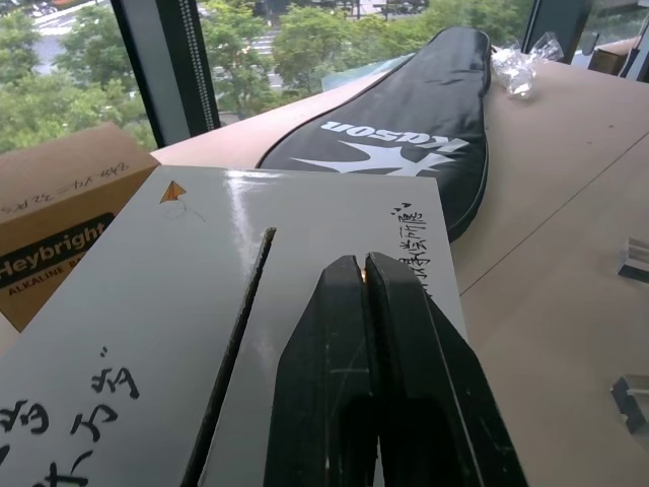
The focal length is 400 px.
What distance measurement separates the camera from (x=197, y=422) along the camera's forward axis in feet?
0.299

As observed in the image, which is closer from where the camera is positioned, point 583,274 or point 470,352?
point 470,352

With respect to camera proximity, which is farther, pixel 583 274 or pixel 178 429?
pixel 583 274

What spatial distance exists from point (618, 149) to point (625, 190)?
8.2cm

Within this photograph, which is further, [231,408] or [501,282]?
[501,282]

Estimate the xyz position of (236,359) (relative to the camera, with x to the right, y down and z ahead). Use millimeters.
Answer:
(-22, 30, 103)

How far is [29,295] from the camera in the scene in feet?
0.815

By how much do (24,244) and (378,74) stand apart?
46.4 centimetres

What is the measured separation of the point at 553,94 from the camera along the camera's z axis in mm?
541

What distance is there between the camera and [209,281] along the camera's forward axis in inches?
4.88

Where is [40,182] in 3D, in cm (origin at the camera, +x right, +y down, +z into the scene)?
(-17.8, -3.9, 24.8)

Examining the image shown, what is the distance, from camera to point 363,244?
0.442 ft

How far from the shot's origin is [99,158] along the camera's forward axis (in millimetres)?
271

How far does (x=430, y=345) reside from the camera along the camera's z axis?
0.213 ft

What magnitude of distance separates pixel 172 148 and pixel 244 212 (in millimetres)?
324

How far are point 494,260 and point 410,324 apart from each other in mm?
277

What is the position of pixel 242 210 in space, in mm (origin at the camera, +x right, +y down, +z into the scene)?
(-30, -13, 150)

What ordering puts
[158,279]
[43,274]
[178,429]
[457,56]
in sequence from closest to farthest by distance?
[178,429] < [158,279] < [43,274] < [457,56]

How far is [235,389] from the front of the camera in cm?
9.7

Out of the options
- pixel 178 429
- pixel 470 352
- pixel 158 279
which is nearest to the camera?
pixel 470 352

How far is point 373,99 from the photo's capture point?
0.468m

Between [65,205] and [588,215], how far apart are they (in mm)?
413

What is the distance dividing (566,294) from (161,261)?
282 mm
